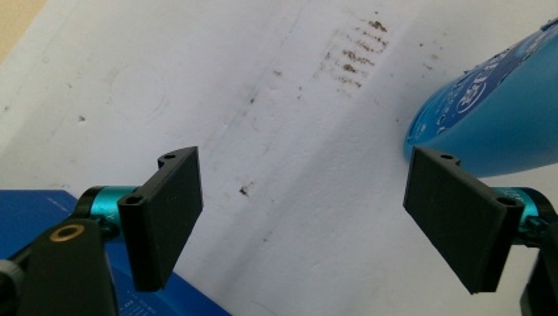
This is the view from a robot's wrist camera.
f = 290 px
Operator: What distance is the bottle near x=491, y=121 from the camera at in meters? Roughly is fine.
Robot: ~0.14 metres
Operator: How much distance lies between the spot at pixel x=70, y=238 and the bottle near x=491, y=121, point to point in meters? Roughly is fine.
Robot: ~0.17 metres
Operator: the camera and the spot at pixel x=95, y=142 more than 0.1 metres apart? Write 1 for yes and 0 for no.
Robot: 1
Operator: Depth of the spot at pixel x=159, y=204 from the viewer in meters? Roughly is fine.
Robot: ~0.08 metres
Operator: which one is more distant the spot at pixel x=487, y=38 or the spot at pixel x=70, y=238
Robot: The spot at pixel x=487, y=38
